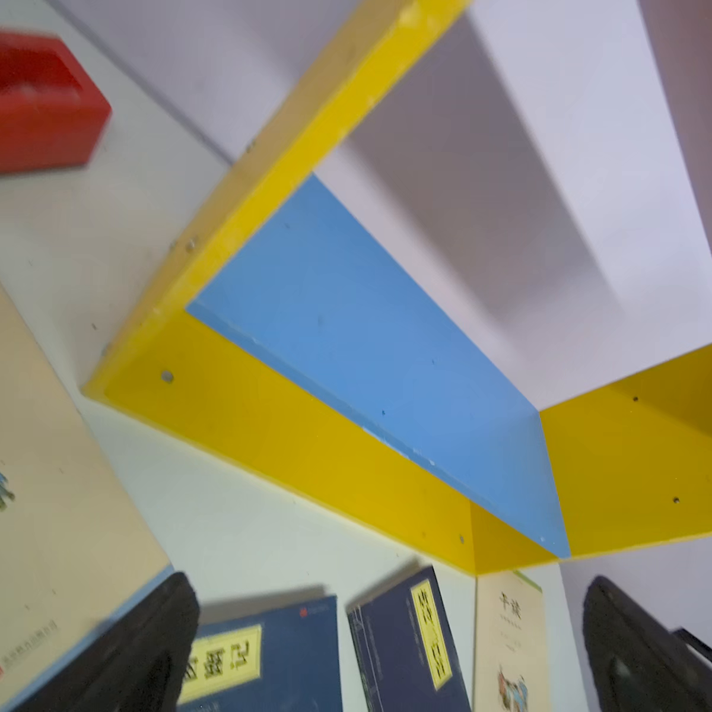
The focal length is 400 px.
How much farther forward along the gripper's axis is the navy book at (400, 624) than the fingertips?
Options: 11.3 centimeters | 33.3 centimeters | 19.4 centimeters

19.4 centimeters

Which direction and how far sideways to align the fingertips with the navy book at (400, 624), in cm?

right 1.1 centimeters

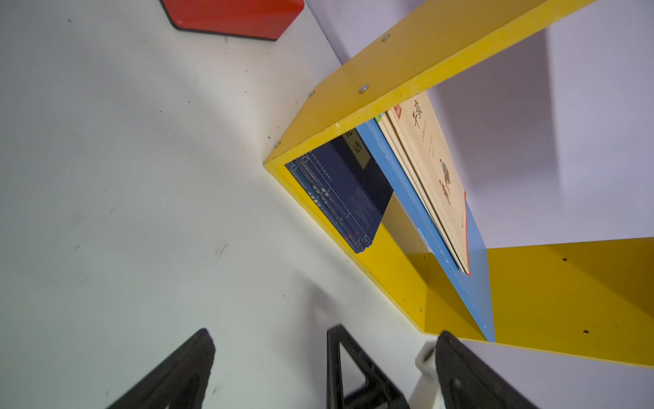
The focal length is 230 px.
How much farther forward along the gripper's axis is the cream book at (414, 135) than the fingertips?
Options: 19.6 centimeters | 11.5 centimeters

19.6 centimeters

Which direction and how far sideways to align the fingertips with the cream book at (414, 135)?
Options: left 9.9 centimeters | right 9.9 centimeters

right 9.9 centimeters

